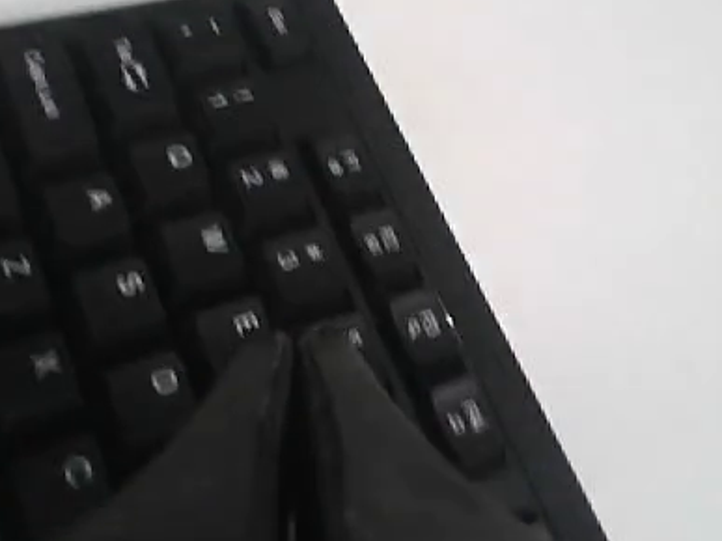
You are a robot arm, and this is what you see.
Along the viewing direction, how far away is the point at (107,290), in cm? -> 17.0 centimeters
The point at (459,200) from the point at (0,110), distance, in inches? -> 4.6 inches
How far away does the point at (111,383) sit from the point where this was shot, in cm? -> 16.4 centimeters
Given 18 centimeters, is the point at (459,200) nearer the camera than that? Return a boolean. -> False
